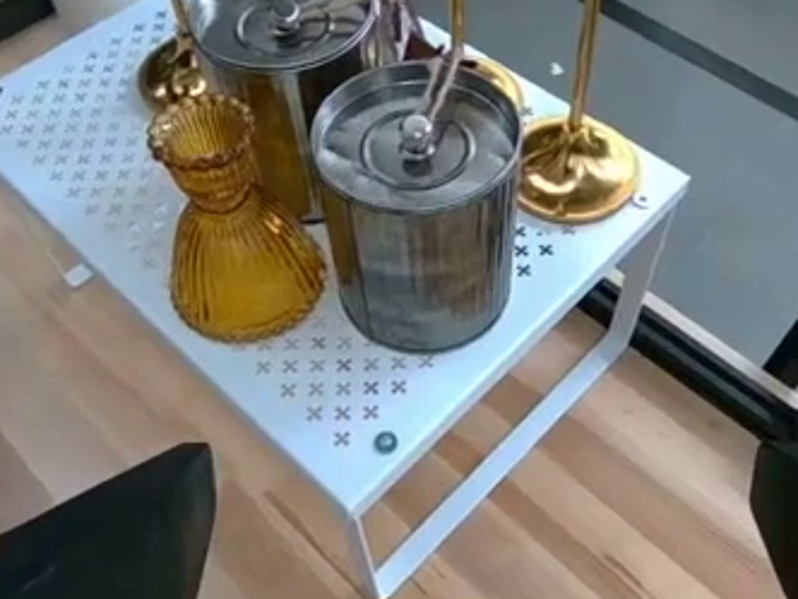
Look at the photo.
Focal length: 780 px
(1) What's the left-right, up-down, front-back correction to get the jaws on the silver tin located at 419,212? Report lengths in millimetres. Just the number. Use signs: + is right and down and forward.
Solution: [-12, -4, 161]
